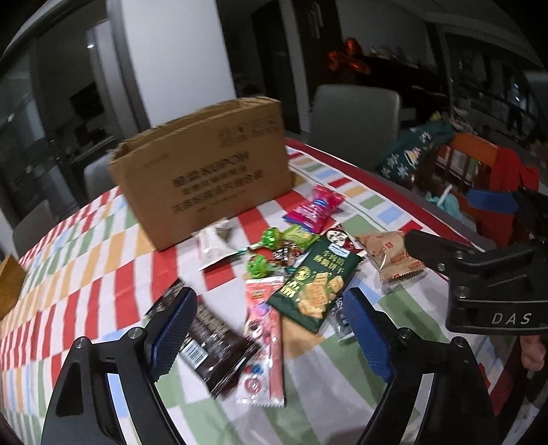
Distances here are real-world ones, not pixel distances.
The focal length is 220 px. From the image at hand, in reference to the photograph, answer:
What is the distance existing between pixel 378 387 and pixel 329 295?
0.094 m

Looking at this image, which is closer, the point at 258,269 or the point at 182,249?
the point at 258,269

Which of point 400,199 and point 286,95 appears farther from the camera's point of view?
point 286,95

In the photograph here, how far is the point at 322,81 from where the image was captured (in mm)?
2170

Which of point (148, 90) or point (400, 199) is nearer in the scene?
point (400, 199)

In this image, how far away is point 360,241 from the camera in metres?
0.234

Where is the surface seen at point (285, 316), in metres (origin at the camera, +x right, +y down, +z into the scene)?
(0.011, 0.083, 0.177)

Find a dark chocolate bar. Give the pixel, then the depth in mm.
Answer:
(209,340), 157 mm

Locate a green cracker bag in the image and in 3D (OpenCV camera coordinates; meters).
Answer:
(317, 278), at (0.039, 0.049, 0.184)

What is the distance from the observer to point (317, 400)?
0.122 m

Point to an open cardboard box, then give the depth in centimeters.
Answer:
(202,169), 25.0 centimeters

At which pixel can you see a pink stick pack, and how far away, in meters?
(265, 337), 0.164 meters

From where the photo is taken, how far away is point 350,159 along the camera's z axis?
0.759m

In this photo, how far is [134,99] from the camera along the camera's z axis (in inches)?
37.59

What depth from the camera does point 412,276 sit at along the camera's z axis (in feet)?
0.632

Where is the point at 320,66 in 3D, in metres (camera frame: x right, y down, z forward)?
(0.570, -1.890, 2.046)

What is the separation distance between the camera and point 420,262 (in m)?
0.180

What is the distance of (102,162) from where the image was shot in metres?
0.603

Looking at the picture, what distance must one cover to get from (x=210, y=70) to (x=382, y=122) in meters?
1.116

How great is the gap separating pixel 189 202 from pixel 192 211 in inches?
0.59

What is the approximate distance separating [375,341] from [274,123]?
10.44 inches
